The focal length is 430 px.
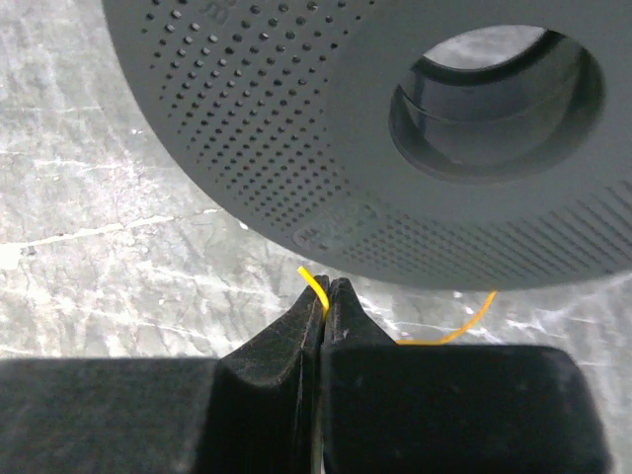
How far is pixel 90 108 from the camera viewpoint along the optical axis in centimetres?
24.0

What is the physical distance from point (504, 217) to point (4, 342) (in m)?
0.252

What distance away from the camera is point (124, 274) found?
23.4 centimetres

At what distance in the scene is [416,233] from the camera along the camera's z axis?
0.534 ft

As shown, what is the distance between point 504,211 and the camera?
5.71 inches

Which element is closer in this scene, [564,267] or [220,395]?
[220,395]

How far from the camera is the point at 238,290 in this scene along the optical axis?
0.760 ft

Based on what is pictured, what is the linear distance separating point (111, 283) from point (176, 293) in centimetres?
3.5

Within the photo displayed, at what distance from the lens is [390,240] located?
0.553 ft

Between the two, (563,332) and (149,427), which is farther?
(563,332)

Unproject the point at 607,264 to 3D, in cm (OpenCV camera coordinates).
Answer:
(11.5, 1.1, 16.0)

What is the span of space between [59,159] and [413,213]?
0.639 feet

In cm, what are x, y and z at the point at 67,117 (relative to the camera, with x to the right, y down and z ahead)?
(-13.4, -6.5, 24.0)

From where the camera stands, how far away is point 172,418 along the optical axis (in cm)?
3.2

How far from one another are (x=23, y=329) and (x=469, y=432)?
264 millimetres

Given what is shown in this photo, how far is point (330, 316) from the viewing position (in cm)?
10.5

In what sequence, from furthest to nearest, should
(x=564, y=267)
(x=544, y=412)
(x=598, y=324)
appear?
(x=598, y=324) → (x=564, y=267) → (x=544, y=412)
